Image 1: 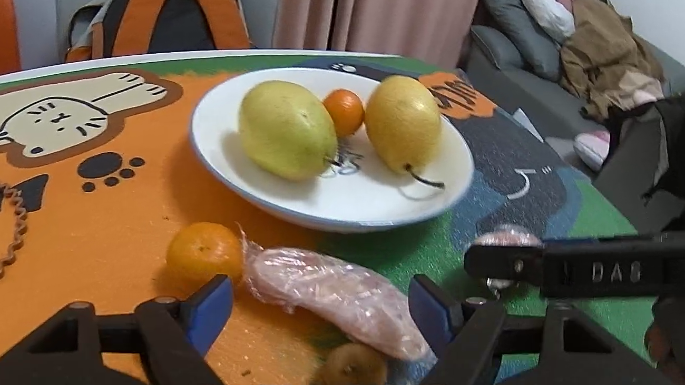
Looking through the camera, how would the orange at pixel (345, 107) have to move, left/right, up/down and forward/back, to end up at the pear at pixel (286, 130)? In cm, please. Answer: left by 4.0, down by 2.7, back by 5.9
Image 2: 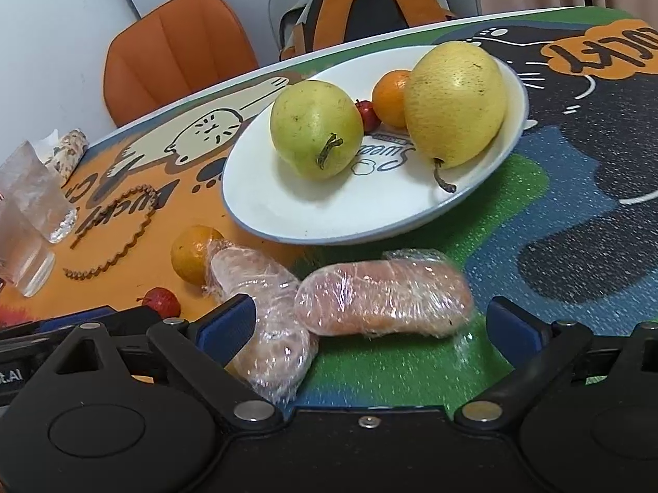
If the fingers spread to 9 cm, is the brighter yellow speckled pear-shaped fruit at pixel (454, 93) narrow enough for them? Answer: Yes.
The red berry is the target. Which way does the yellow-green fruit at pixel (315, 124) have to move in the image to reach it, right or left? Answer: left
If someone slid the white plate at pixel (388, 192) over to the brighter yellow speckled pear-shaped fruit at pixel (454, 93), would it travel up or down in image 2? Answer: up
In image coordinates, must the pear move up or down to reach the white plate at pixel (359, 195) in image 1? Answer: down
